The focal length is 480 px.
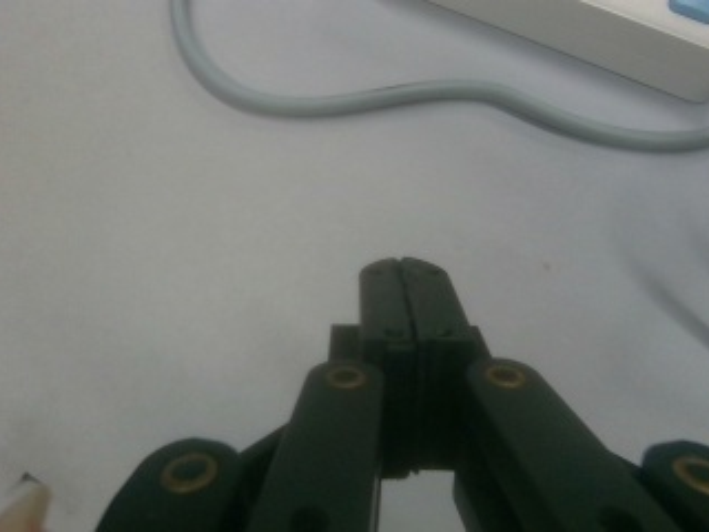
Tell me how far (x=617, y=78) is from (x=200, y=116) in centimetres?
17.5

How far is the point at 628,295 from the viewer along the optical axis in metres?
0.18

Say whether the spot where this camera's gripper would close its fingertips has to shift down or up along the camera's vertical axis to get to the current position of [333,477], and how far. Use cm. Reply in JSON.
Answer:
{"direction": "down", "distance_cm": 1.7}

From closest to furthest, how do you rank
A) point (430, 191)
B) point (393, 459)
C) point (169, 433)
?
1. point (393, 459)
2. point (169, 433)
3. point (430, 191)

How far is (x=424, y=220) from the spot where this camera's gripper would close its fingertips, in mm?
81

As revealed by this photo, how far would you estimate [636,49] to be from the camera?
0.19 metres

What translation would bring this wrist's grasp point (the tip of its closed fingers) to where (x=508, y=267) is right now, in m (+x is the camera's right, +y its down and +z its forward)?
(0.050, -0.006, 0.071)

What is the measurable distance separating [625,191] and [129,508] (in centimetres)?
20.0

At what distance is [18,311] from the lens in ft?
0.58

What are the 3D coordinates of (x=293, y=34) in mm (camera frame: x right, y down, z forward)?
(-26, -99, 205)

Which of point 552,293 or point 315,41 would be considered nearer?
point 552,293

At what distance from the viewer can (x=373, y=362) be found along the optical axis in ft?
0.27

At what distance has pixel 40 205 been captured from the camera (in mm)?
187

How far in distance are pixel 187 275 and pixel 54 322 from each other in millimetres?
51

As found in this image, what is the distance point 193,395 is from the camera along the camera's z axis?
17.1 centimetres

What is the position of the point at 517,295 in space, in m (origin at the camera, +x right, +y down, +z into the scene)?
(0.061, 0.011, 0.181)

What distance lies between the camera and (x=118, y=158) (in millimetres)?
191

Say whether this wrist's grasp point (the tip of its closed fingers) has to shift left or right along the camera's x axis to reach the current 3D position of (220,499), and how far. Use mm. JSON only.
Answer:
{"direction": "left", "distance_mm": 24}

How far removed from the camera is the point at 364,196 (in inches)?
7.45

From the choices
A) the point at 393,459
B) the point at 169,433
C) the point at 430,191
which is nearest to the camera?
the point at 393,459

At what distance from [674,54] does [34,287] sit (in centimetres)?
25.8

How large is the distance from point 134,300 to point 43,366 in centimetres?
3.9

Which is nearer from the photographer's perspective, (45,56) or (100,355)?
(100,355)

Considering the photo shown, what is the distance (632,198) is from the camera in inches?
7.49

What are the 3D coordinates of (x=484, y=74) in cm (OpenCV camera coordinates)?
(5.5, -8.1, 20.2)

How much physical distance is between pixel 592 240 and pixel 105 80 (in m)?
0.21

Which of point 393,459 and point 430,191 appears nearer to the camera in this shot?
point 393,459
